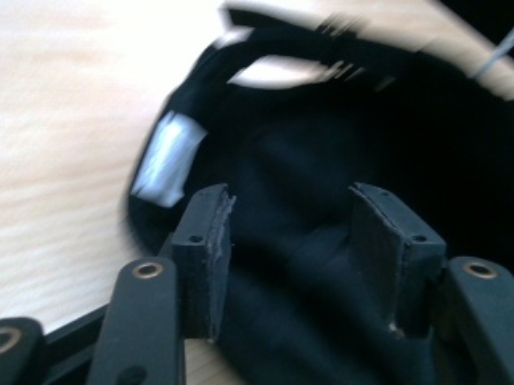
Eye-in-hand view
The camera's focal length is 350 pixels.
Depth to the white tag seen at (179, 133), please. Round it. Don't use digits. Thirteen centimetres.
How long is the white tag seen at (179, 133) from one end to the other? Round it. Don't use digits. Three centimetres.
